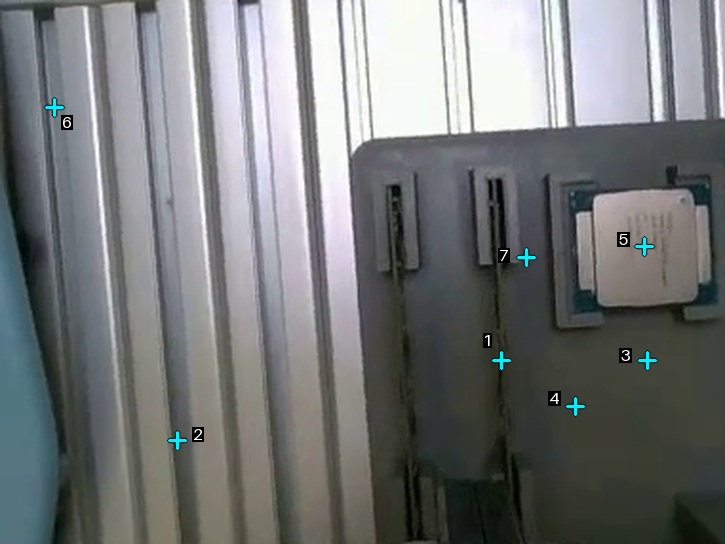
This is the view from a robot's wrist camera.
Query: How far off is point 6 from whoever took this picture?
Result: Approx. 12.0 in
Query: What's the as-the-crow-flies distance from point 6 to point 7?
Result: Approx. 7.7 in
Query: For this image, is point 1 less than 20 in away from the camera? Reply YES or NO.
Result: YES
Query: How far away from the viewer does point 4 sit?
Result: Approx. 11.1 in
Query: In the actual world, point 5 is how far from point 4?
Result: Approx. 2.6 in
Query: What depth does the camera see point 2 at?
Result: Approx. 11.8 in
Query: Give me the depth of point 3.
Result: Approx. 11.0 in
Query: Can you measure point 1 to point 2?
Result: Approx. 5.1 in
